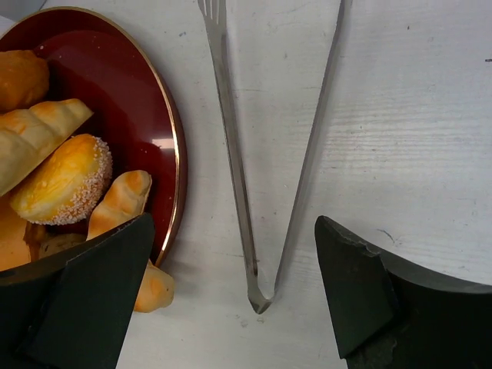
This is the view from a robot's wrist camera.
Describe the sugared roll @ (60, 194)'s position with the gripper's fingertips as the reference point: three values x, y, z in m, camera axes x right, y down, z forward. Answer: [-0.141, -0.013, 0.087]
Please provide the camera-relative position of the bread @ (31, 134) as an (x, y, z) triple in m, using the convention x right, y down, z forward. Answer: [-0.167, -0.043, 0.232]
